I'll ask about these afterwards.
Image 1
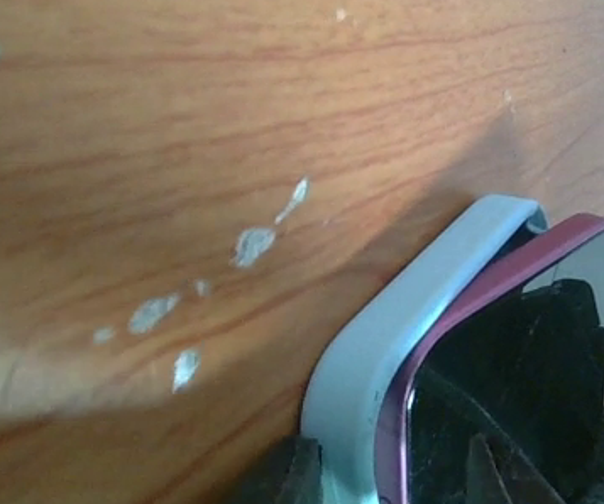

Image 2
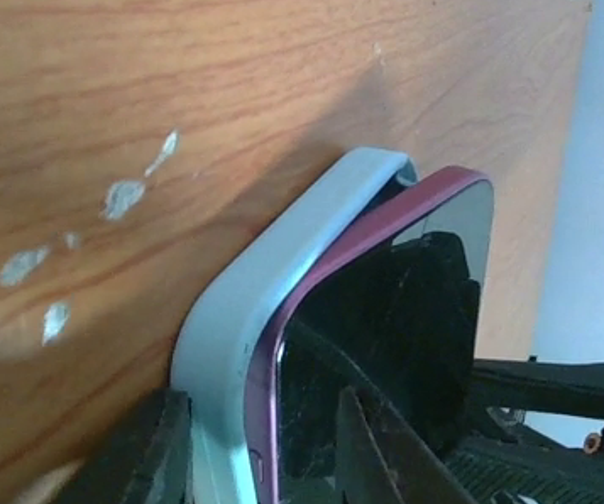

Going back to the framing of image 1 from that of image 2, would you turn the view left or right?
left
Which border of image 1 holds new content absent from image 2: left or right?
left
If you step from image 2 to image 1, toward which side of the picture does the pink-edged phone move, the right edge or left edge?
right edge
